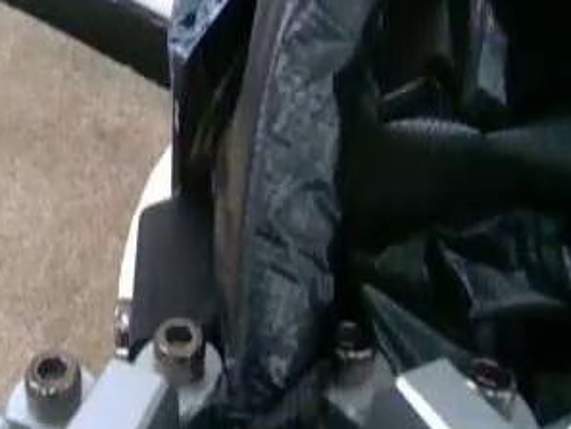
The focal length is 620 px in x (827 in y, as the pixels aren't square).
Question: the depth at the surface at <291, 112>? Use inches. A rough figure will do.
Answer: 4 inches from the camera.

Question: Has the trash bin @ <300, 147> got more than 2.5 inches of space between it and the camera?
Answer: yes

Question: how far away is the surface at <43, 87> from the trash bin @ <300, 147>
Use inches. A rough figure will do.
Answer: Around 19 inches.

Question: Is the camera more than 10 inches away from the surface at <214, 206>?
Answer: no

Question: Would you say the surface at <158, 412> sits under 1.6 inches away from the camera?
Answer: no

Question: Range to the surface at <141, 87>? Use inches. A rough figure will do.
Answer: Approximately 22 inches.

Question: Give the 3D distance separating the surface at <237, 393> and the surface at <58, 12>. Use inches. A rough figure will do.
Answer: About 21 inches.

